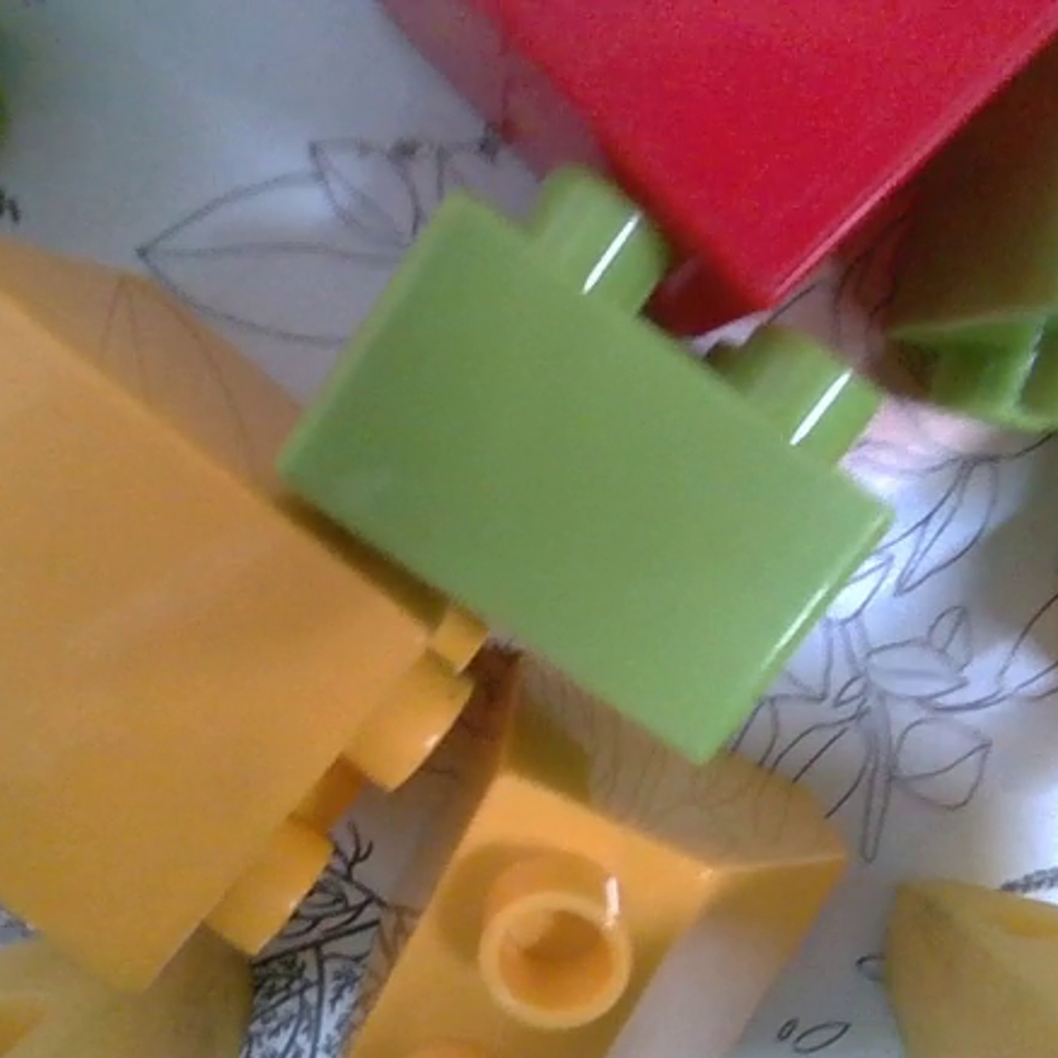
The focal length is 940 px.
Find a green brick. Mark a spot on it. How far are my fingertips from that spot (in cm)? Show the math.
Where the fingertips would meet: pixel (574, 925), depth ≈ 9.4 cm
Green brick: pixel (636, 506), depth ≈ 5.4 cm
Forward = object depth - fingertip depth = 5.4 - 9.4 = -4.0 cm
Right of the fingertips ≈ 0.3 cm
Down from the fingertips ≈ -3.9 cm
Distance = √(forward² + right² + down²) = √((-4.0)² + 0.3² + (-3.9)²) = 5.6 cm
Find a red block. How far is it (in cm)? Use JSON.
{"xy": [759, 121], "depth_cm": 5.0}
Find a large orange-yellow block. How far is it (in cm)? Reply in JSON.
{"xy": [626, 892], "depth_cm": 6.6}
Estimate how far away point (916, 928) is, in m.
0.088
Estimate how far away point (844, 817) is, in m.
0.091
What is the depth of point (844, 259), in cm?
8.1
